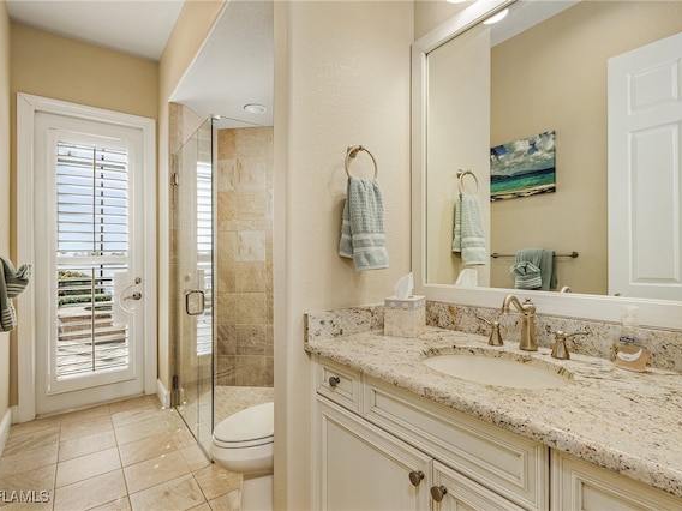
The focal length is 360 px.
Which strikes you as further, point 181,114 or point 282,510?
point 181,114

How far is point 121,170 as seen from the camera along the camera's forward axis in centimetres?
289

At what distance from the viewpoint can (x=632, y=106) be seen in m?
1.01

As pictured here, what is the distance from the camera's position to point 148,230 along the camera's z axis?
2980 mm

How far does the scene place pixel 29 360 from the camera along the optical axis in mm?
2561

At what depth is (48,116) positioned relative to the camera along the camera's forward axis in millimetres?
2661

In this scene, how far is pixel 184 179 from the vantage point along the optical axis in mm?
2604

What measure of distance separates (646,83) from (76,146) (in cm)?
334

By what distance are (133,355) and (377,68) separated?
2812 millimetres

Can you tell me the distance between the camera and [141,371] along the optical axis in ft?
9.80

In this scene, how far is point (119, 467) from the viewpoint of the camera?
1990 mm

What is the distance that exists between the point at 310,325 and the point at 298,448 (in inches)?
17.4

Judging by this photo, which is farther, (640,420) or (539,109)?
(539,109)

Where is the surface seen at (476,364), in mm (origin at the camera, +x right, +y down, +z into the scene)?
(447, 358, 1182)

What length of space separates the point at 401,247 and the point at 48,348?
106 inches

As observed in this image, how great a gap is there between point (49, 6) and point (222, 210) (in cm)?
165

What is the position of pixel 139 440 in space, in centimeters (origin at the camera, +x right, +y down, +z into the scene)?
(-124, 114, 227)

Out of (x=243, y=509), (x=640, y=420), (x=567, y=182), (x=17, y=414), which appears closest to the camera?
(x=640, y=420)

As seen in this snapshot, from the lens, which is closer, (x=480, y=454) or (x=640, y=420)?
(x=640, y=420)

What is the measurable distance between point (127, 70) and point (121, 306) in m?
1.88

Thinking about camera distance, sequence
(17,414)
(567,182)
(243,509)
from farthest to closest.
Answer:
(17,414) → (243,509) → (567,182)

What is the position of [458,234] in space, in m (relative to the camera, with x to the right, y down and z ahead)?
(0.49, -0.09, 1.51)

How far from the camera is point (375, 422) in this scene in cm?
105
